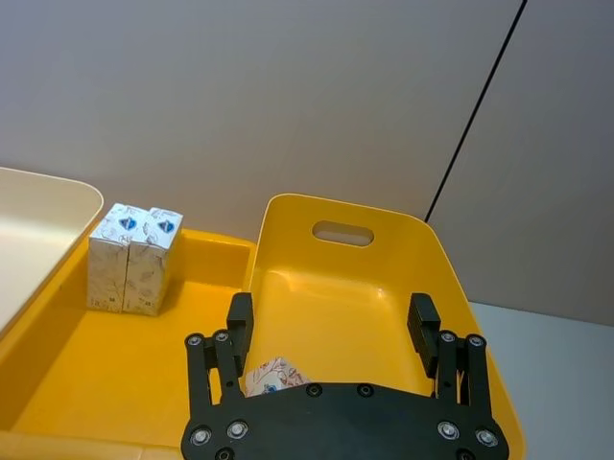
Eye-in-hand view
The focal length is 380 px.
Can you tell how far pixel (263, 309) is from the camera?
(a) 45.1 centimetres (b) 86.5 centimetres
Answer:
(a)
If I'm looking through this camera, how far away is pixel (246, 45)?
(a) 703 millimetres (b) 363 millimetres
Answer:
(b)
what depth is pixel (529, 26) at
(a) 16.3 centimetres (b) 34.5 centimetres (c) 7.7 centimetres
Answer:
(b)
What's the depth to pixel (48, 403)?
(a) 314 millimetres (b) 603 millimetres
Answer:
(a)
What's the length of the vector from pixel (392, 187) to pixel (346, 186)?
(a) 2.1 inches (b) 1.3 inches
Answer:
(a)
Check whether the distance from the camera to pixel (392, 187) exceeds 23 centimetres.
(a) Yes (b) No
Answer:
(a)
